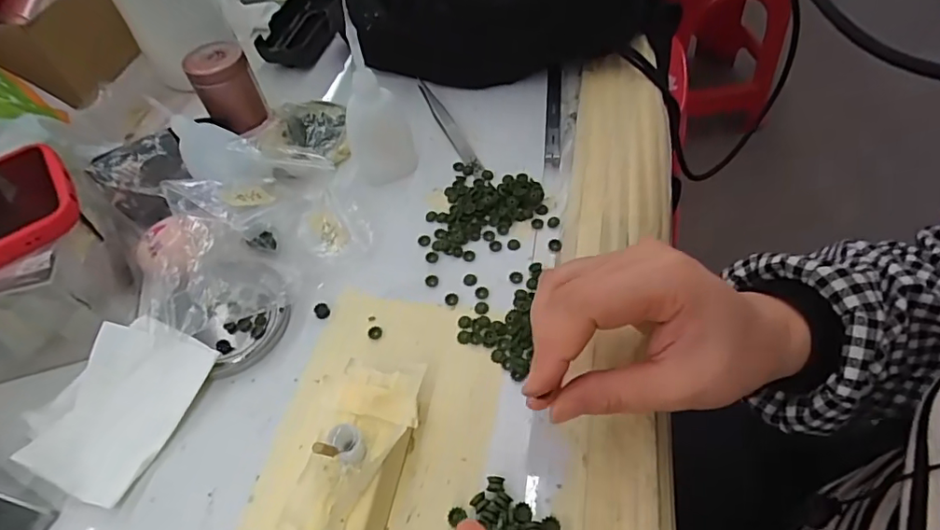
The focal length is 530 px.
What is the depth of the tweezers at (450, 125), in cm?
42.3
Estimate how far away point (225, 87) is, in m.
0.40
